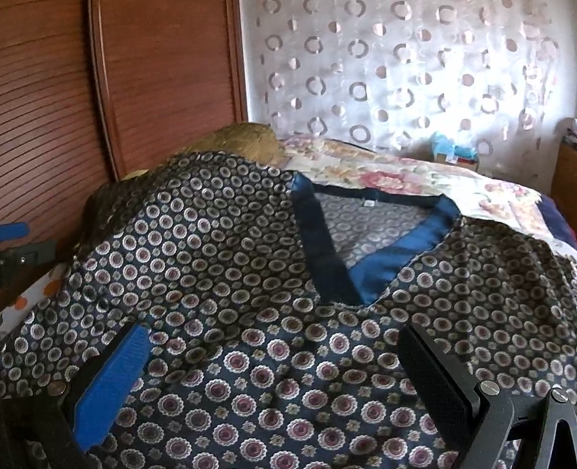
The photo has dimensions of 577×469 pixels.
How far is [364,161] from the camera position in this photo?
4.191ft

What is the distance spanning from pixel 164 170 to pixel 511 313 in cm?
42.9

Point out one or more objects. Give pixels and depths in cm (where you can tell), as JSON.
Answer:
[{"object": "plain blue V-neck band", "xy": [352, 246]}, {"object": "shirt", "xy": [323, 346], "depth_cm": 19.3}]

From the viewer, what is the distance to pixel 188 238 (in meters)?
0.305

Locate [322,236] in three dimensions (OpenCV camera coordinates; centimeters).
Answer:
(3.6, 0.2, 31.6)

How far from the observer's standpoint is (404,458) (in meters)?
0.120

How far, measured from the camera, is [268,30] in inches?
72.34

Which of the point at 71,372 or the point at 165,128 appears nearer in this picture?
the point at 71,372

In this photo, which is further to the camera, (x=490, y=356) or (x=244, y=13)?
(x=244, y=13)

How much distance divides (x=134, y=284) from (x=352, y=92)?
2.001m

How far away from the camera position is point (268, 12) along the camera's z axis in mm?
1762

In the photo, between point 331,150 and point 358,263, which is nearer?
point 358,263

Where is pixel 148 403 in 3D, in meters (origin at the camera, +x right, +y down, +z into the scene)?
(-0.087, 0.106, 0.149)

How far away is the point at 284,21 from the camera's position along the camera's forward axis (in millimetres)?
1760

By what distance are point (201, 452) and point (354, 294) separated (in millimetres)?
165

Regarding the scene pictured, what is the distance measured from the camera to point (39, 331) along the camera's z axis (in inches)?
7.26

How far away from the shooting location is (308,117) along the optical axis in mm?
2075

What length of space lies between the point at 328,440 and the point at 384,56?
2.093 metres
